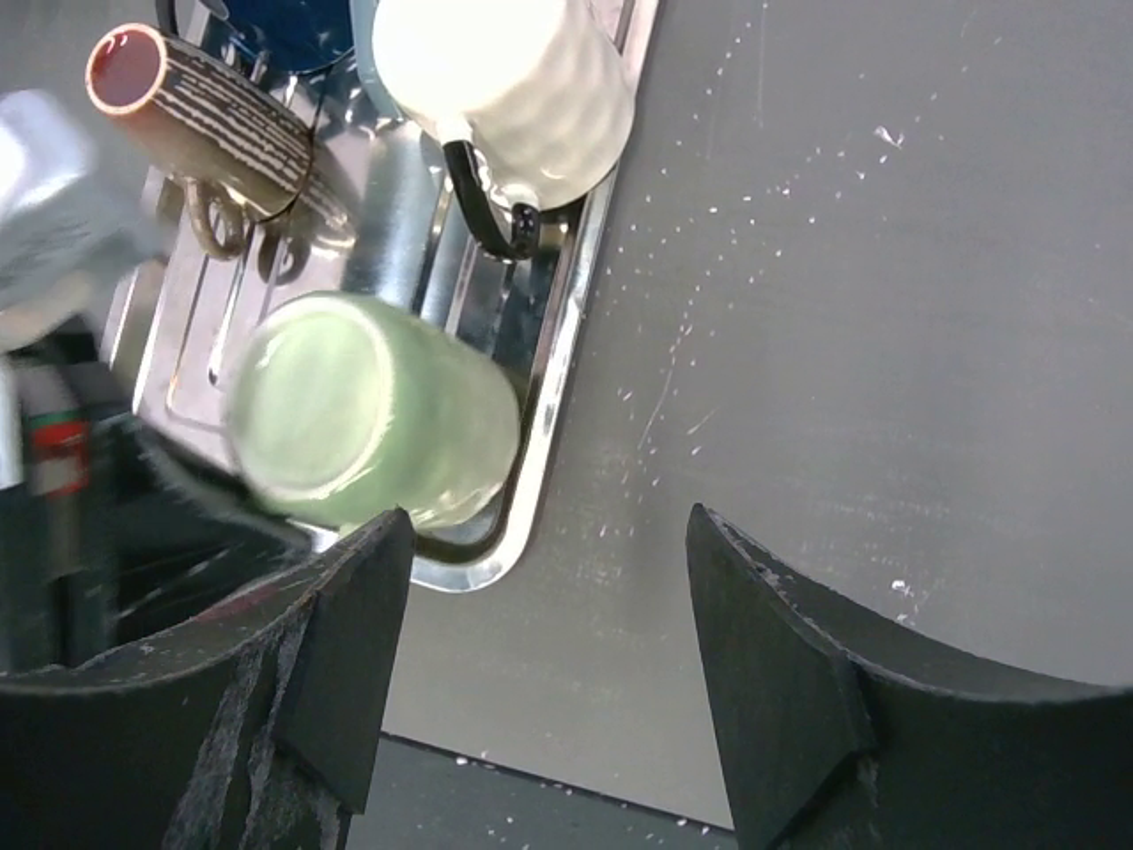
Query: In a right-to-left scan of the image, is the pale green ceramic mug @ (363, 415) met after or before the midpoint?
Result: after
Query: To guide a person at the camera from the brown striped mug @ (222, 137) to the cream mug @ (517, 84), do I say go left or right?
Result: right
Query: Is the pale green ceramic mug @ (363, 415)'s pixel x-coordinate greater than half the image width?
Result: no
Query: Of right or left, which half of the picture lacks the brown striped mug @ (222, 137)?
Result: right
